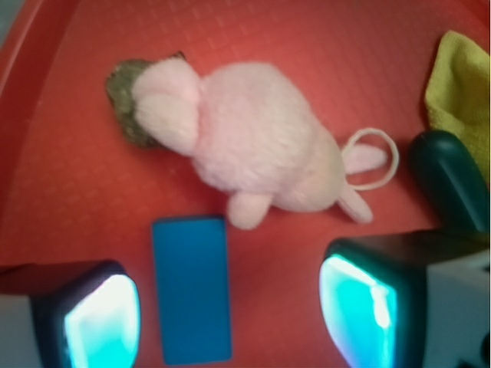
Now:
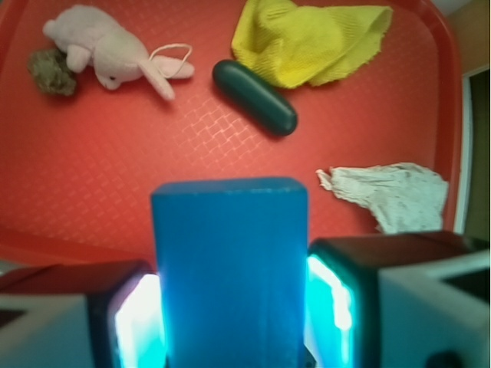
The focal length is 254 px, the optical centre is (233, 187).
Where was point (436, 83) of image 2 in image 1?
out of view
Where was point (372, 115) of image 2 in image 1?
out of view
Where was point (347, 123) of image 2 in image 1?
out of view
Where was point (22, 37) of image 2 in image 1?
[88, 18]
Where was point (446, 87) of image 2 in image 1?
out of view
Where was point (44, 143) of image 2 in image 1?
[114, 215]
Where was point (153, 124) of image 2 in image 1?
hidden
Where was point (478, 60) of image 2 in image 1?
out of view
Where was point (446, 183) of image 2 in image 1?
out of view
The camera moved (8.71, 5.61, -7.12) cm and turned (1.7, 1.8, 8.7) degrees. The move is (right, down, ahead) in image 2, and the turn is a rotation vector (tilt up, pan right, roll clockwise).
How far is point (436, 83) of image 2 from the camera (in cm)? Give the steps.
Same point in image 1: out of view, so can't triangulate
Depth by eye ≈ 22.6 cm
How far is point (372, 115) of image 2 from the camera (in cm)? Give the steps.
Same point in image 1: out of view, so can't triangulate
Depth by eye ≈ 21.3 cm
